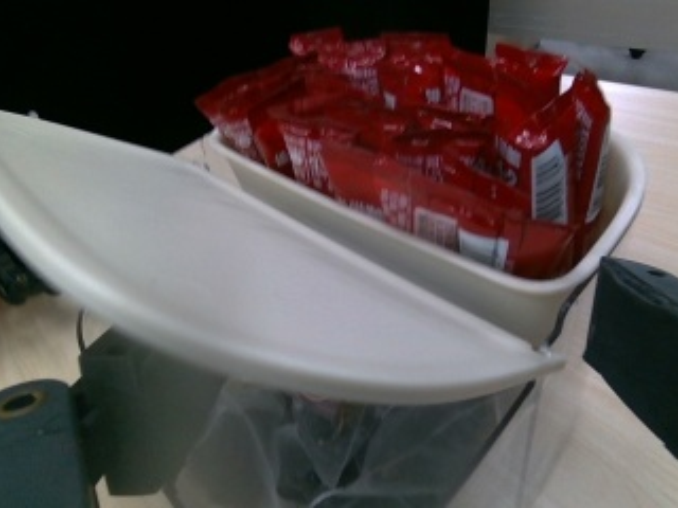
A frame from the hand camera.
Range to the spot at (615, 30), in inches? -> around 54.3 inches
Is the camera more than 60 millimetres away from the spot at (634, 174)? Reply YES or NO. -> YES
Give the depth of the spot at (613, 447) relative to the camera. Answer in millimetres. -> around 193 millimetres
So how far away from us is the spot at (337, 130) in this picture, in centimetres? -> around 13.9 centimetres
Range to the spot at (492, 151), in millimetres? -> around 124 millimetres
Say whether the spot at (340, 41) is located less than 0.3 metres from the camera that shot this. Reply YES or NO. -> YES
